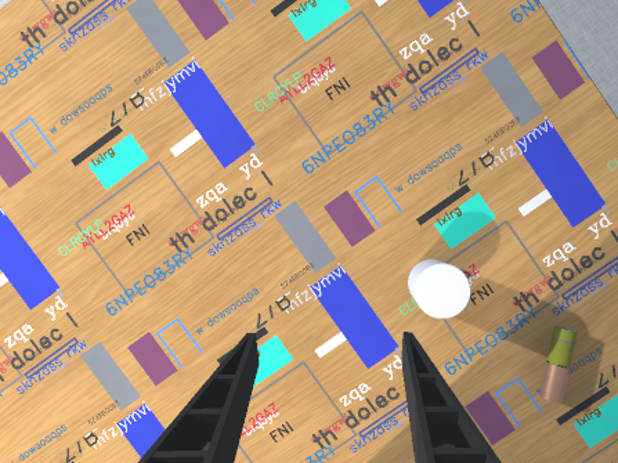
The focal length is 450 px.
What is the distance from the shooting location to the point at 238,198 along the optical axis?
1.505 ft

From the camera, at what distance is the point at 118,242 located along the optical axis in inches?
18.68

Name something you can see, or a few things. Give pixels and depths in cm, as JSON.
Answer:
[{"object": "cylinder", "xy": [438, 288], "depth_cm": 36.4}, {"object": "battery", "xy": [557, 364], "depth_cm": 39.6}]

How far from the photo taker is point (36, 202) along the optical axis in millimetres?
486

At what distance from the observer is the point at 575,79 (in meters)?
0.416

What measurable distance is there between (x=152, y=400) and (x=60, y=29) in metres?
0.375

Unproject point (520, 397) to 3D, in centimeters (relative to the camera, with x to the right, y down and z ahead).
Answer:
(21.0, 16.5, 41.9)

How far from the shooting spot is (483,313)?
1.396ft

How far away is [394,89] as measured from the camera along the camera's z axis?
43.9 cm

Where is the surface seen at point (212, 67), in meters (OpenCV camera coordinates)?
(-0.091, -0.158, 0.463)

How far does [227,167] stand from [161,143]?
0.069 m

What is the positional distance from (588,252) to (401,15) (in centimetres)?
29.0

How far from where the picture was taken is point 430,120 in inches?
17.09

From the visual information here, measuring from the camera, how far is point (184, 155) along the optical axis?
1.529 feet

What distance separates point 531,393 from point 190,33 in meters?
0.485
